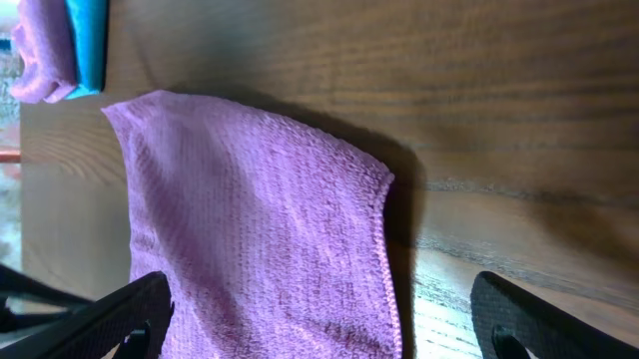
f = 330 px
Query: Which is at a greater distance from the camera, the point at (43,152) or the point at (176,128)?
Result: the point at (43,152)
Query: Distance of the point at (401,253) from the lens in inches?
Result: 5.7 inches
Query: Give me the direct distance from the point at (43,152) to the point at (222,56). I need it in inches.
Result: 23.3 inches
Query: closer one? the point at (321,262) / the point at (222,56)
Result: the point at (321,262)
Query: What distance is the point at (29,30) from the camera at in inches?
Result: 14.4 inches
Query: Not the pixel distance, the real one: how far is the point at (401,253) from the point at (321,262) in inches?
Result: 1.8 inches
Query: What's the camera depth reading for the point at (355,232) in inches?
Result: 6.0 inches
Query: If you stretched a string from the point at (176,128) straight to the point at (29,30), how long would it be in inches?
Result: 10.6 inches
